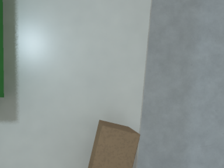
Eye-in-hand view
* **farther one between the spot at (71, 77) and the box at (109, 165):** The spot at (71, 77)
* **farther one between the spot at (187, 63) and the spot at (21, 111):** The spot at (187, 63)
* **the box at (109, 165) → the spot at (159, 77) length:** 77 centimeters
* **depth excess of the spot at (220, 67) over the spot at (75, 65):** 70 centimeters
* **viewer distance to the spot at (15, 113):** 27 centimeters
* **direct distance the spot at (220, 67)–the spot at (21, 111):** 93 centimeters
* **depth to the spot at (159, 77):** 95 centimeters
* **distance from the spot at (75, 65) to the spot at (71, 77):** 2 centimeters
